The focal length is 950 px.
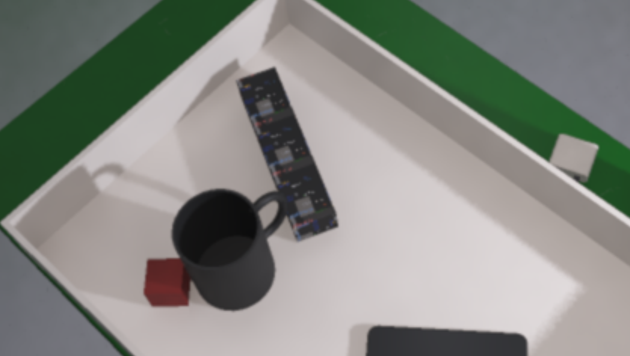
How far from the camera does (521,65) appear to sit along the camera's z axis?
6.118ft

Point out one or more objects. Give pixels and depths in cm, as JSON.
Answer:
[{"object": "mug", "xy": [225, 239], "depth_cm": 99.3}, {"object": "plug", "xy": [573, 157], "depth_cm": 98.8}]

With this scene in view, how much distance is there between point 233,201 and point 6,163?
0.31m

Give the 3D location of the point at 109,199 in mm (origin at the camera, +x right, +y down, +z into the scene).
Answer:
(-221, 23, 1033)

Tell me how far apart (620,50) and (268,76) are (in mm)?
1057

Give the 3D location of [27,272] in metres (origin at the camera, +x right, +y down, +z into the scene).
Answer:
(-0.521, 0.171, 1.753)

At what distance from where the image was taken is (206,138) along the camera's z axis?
1.06 metres

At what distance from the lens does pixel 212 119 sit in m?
1.07

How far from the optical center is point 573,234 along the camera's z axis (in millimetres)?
963

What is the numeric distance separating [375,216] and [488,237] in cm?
11.9

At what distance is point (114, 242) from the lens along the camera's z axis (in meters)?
1.01

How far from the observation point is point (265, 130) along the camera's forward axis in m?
1.01

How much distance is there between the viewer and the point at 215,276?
880 mm

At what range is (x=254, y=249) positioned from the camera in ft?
2.88
